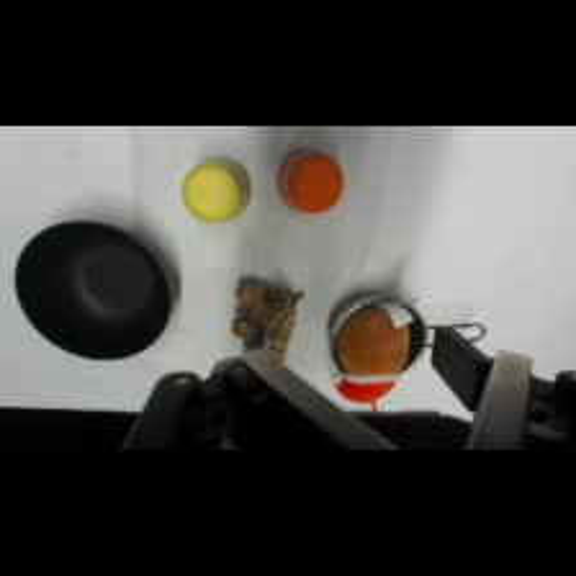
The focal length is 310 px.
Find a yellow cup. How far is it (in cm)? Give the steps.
Location: (217, 191)
Opposite edges: (203, 162), (230, 217)
Span in pixels = √((230 − 203)² + (217 − 162)²) = 61 px
True span ≈ 6.0 cm
Depth = focal length × true span ÷ span in pixels = 310 × 6.0 ÷ 61 = 30.5 cm
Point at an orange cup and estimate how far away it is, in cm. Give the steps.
Location: (309, 181)
Opposite edges: (311, 150), (311, 212)
Span in pixels = 212 − 150 = 62 px
True span ≈ 6.0 cm
Depth = focal length × true span ÷ span in pixels = 310 × 6.0 ÷ 62 = 30.0 cm
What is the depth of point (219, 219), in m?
0.332
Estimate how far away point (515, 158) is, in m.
0.404
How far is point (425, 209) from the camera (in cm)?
41.9
